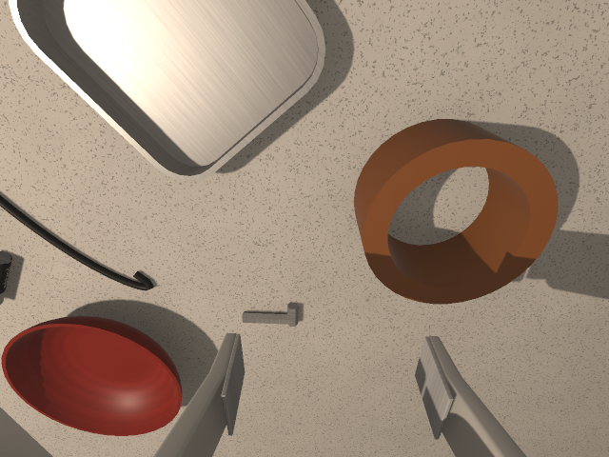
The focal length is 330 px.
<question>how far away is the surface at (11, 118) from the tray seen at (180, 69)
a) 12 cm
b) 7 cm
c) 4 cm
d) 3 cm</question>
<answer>a) 12 cm</answer>
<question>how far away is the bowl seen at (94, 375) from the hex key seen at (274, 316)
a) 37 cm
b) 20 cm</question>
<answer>b) 20 cm</answer>
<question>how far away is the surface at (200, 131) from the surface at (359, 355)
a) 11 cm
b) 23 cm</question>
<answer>b) 23 cm</answer>
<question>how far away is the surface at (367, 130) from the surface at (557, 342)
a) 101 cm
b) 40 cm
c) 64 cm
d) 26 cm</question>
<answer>d) 26 cm</answer>
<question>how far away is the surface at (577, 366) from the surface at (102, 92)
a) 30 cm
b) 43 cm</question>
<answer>b) 43 cm</answer>
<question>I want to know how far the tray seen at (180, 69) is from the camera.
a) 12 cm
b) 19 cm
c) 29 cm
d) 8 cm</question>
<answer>b) 19 cm</answer>
